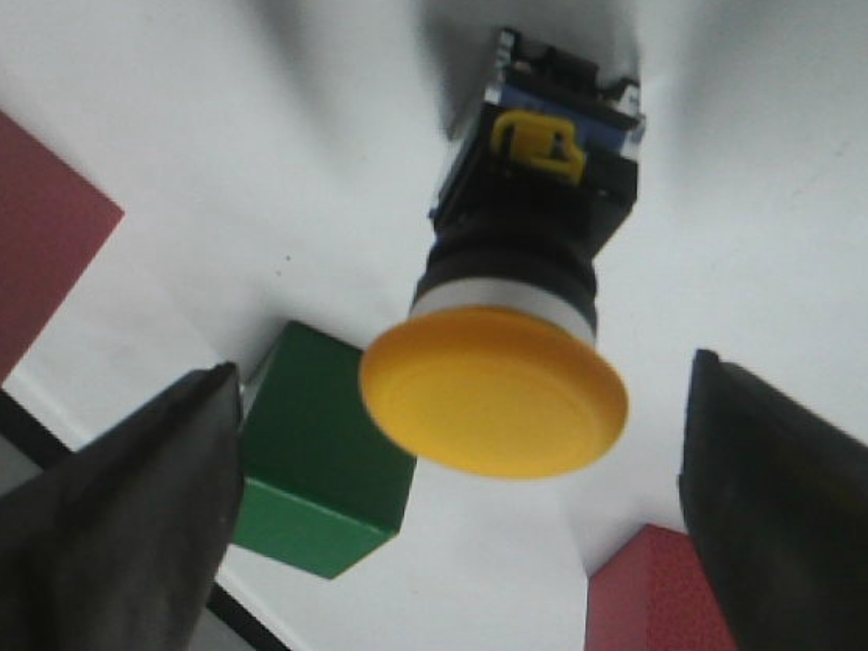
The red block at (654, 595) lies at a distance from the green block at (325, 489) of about 12.8 cm.
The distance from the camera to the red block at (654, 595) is 26.0 cm.
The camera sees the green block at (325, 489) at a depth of 20.3 cm.
